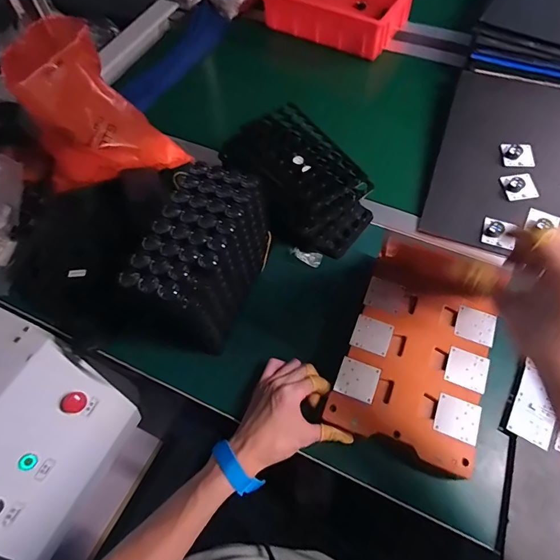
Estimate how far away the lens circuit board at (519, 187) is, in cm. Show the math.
Endpoints: (502, 189), (535, 185)
Physical size ≈ 5.3 cm
Apparent size = √((535 - 502)² + (189 - 185)²) = 33 px
Focal length ≈ 400 px
Distance from the camera = focal length · physical size / apparent size = 400 · 5.3 / 33 = 64.2 cm
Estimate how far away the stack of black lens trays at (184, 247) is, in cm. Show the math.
Endpoints: (236, 172), (163, 337)
Physical size ≈ 23.6 cm
Apparent size = √((236 - 163)² + (337 - 172)²) = 180 px
Distance from the camera = focal length · physical size / apparent size = 400 · 23.6 / 180 = 52.4 cm
